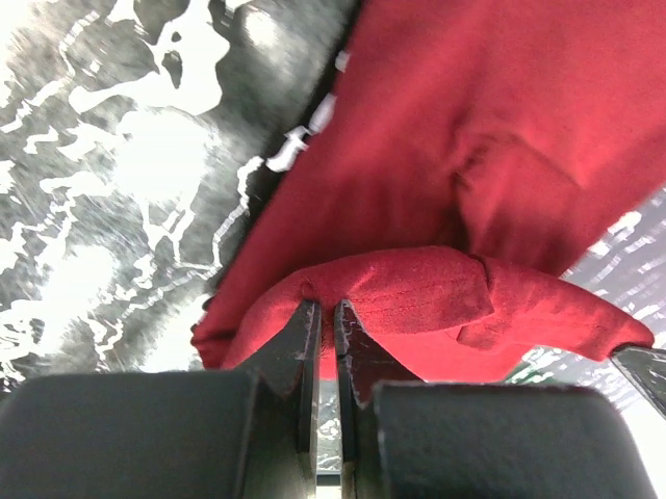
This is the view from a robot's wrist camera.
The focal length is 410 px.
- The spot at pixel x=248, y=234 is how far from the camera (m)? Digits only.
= 0.198
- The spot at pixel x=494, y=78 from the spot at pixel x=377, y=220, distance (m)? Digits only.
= 0.080
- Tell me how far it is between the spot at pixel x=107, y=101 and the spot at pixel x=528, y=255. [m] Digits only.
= 0.239
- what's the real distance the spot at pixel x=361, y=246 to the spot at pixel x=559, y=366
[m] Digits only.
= 0.370
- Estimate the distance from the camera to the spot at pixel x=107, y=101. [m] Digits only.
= 0.140
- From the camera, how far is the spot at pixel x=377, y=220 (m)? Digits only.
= 0.197
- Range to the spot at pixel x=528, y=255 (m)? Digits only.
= 0.256
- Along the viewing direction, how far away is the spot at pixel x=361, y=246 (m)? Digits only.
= 0.203
